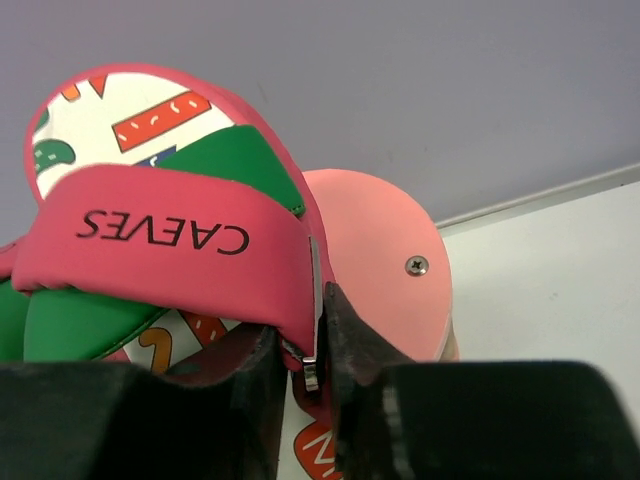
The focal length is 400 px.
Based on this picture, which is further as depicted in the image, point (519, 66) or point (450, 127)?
point (450, 127)

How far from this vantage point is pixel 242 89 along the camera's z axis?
1.294 ft

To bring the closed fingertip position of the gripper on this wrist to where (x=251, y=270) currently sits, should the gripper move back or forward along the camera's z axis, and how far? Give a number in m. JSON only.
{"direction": "back", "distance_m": 0.041}

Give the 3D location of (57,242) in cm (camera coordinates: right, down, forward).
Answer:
(-7.1, 0.0, 10.5)

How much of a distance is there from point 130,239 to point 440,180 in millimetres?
511

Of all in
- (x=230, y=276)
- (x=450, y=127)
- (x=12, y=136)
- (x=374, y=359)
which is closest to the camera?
(x=374, y=359)

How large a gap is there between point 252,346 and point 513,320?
1.730 feet

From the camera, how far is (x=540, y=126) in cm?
49.7

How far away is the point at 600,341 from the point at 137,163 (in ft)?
1.830

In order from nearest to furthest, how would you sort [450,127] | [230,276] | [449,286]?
1. [230,276]
2. [449,286]
3. [450,127]

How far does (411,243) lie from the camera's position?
0.738 ft

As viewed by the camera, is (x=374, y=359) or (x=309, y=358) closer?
(x=374, y=359)

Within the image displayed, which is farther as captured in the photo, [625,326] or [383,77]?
[625,326]

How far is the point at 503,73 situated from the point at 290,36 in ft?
0.769

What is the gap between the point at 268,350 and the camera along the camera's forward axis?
3.56 inches

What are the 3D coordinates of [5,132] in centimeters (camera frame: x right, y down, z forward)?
(-31.7, -11.1, 39.1)

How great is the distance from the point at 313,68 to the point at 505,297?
1.310ft

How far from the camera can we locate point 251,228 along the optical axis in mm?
114

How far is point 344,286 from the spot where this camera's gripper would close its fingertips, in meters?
0.078

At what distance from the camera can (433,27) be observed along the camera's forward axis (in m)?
0.370

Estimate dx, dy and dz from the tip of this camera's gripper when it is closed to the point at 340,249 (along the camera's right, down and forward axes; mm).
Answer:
(16, -15, 90)

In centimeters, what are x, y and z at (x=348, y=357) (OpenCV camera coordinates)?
(0.5, 2.3, 8.1)

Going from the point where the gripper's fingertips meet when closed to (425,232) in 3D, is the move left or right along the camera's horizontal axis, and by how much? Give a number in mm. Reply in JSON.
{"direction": "right", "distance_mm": 64}

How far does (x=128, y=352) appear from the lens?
0.382 ft

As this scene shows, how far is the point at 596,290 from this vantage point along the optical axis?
1.700ft

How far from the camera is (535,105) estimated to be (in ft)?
1.535

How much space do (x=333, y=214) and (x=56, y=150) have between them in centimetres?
15.3
